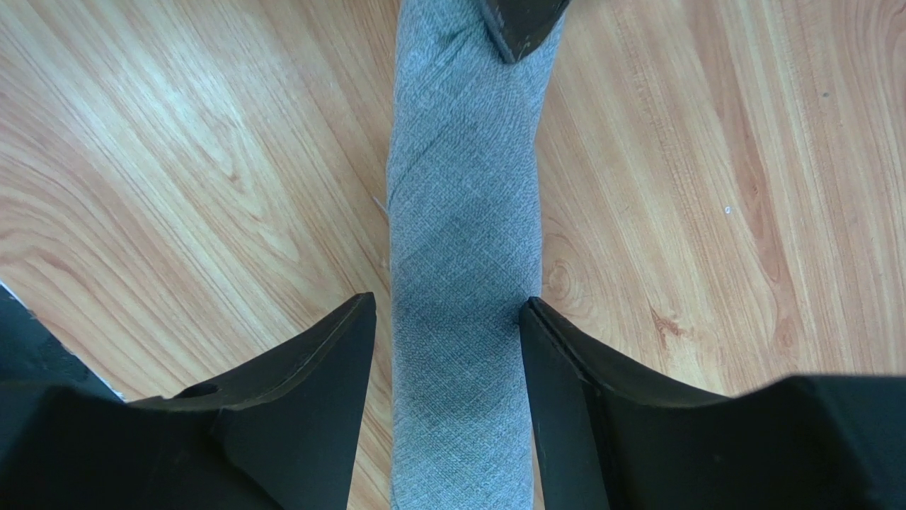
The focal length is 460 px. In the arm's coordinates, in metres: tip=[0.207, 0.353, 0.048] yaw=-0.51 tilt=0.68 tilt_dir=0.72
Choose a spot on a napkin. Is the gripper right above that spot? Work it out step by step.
Napkin: pixel (462, 234)
Where the gripper would land: (445, 306)
Gap right in the picture ≈ 0.003 m
Gap up in the picture ≈ 0.026 m
Picture right, in the arm's axes = (cos(yaw), sin(yaw)) = (cos(-0.51), sin(-0.51)) = (0.873, -0.488)
Picture up, in the arm's axes = (-sin(yaw), cos(yaw)) = (0.488, 0.873)
Move = gap right * picture right + gap up * picture up = 0.003 * (0.873, -0.488) + 0.026 * (0.488, 0.873) = (0.015, 0.021) m
Goal = tip + move = (0.207, 0.353) + (0.015, 0.021) = (0.222, 0.374) m
Distance to move = sqrt(0.015^2 + 0.021^2) = 0.026 m
Lined up (within 0.02 m)? 0.026 >= 0.02, so no
